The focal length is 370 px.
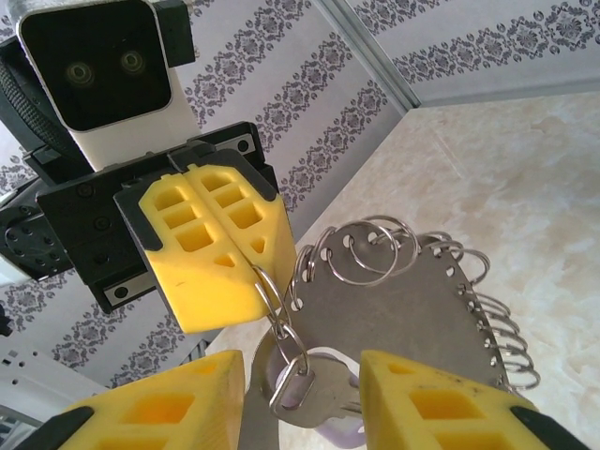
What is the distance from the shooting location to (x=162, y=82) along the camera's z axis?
15.1 cm

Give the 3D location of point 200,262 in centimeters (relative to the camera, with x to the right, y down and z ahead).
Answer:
(-3.0, 1.0, 11.2)

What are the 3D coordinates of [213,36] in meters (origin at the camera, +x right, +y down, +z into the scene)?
(-0.168, -0.372, 0.706)

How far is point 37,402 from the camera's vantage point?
1.339 ft

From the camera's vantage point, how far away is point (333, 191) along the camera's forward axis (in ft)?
2.845

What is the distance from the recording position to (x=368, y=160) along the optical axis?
32.06 inches

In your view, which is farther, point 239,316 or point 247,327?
point 247,327

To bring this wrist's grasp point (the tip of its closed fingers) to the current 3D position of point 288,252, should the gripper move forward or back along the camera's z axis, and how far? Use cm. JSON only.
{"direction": "forward", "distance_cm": 3.6}

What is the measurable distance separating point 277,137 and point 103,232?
2.203 ft

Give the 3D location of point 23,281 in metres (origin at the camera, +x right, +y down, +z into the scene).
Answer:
(-0.206, 0.039, 0.272)

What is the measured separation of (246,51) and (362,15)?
24.9 centimetres

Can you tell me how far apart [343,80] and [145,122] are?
2.407ft

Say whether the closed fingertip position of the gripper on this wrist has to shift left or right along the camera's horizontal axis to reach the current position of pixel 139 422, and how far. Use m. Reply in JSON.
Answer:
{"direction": "left", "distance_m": 0.030}

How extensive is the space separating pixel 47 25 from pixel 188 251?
0.284 ft

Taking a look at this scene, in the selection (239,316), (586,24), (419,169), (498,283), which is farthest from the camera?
(419,169)

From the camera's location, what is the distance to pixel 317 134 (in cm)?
82.4

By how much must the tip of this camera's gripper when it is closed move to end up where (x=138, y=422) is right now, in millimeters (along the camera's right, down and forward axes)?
(-30, 0, -27)

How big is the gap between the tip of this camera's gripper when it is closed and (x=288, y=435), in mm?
443

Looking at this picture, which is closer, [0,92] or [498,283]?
[0,92]

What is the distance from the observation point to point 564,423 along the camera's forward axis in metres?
0.281

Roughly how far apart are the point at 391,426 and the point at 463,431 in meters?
0.012

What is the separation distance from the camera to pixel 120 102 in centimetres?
14.6

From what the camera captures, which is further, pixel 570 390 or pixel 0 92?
pixel 570 390

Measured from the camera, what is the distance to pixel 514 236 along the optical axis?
41.9cm

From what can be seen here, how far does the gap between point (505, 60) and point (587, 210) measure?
330mm

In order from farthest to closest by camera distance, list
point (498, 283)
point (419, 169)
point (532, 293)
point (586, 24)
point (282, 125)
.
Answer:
point (282, 125) > point (419, 169) > point (586, 24) > point (498, 283) > point (532, 293)

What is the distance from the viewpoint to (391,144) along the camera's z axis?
0.785 meters
